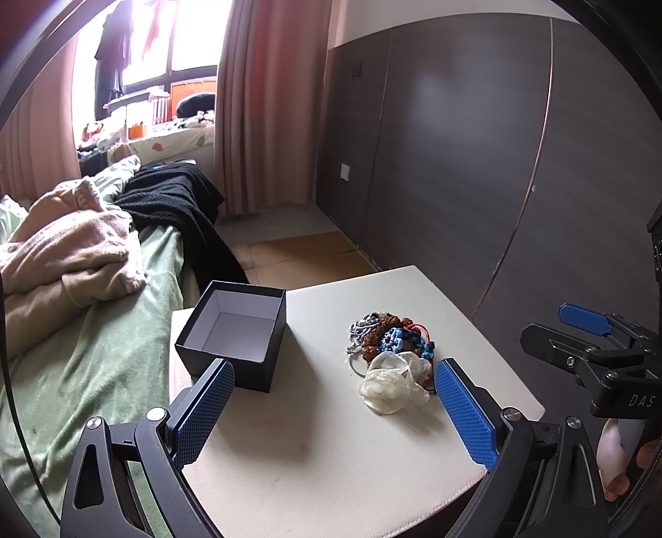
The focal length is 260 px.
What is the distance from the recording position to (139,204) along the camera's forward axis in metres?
0.519

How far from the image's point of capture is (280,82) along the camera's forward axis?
3.701 feet

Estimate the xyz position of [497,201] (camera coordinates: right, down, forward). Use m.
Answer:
(0.465, -0.244, 0.580)

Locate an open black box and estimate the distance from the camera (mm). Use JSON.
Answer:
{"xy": [236, 331], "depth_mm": 324}

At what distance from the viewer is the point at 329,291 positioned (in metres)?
0.411

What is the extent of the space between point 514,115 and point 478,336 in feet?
1.975

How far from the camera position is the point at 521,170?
1.575 ft

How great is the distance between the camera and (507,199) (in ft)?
1.801

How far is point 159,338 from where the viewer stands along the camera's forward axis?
0.994ft

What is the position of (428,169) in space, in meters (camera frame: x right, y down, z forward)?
(0.341, -0.423, 0.792)

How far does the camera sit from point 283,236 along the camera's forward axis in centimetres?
143.7

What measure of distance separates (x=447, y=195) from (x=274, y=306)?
70.8cm

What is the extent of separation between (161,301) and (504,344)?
0.877 meters

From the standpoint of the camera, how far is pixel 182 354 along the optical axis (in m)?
0.233

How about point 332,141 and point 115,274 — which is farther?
point 332,141

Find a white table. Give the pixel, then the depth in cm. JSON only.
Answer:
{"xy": [331, 455], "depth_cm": 21.4}

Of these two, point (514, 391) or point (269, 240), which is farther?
point (269, 240)

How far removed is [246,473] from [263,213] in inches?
66.08

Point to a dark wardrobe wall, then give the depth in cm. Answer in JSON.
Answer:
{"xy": [476, 166], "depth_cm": 61.2}

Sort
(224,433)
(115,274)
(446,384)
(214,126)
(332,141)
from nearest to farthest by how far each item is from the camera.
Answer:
(446,384) < (224,433) < (115,274) < (214,126) < (332,141)

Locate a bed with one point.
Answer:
(104, 331)
